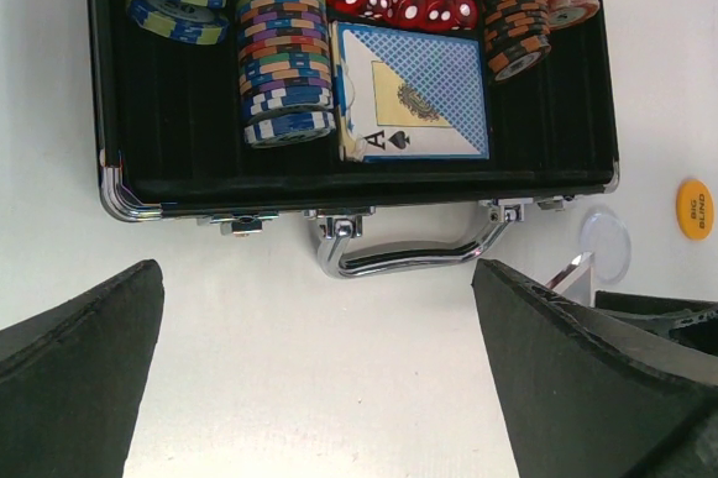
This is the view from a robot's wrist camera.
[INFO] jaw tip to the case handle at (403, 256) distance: 137 mm.
